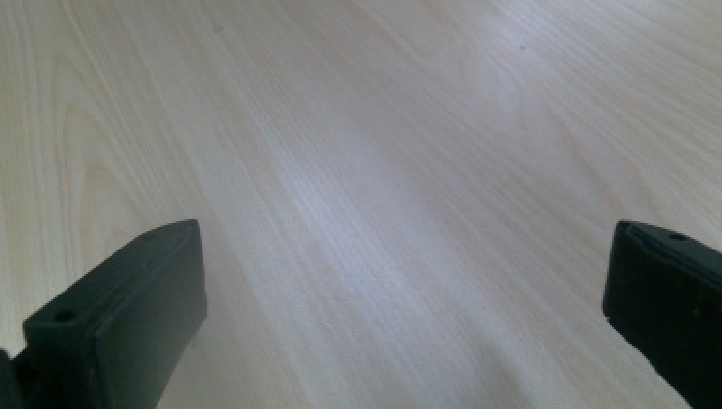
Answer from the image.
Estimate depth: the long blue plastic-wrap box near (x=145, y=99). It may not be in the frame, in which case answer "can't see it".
can't see it

